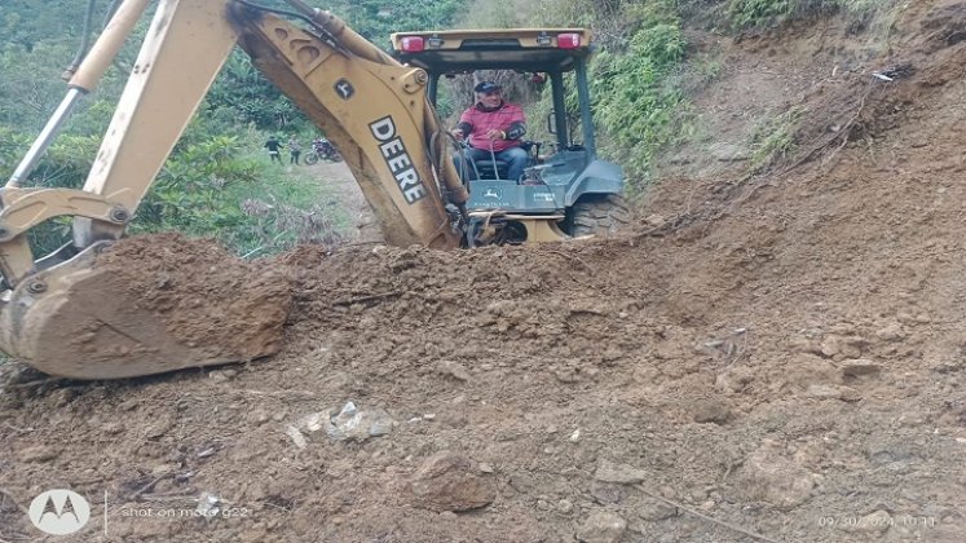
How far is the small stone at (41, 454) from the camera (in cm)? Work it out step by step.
Edges: (19, 454), (58, 453)
Physical size: about 15.8 cm
Apparent size = sqrt((58 - 19)^2 + (454 - 453)^2) = 39 px
Focal length: about 840 px
Depth = focal length * physical size / apparent size = 840 * 15.8 / 39 = 340.3 cm
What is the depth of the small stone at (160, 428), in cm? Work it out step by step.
Edges: (146, 438), (173, 421)
Physical size: about 13.5 cm
Apparent size = sqrt((173 - 146)^2 + (438 - 421)^2) = 32 px
Depth = focal length * physical size / apparent size = 840 * 13.5 / 32 = 354.4 cm
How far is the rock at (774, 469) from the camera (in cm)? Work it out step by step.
Edges: (747, 457), (803, 503)
Physical size: about 26.2 cm
Apparent size = sqrt((803 - 747)^2 + (503 - 457)^2) = 72 px
Depth = focal length * physical size / apparent size = 840 * 26.2 / 72 = 305.7 cm
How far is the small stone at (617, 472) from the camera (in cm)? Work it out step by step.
Edges: (596, 469), (646, 479)
Physical size: about 19.1 cm
Apparent size = sqrt((646 - 596)^2 + (479 - 469)^2) = 51 px
Depth = focal length * physical size / apparent size = 840 * 19.1 / 51 = 314.6 cm
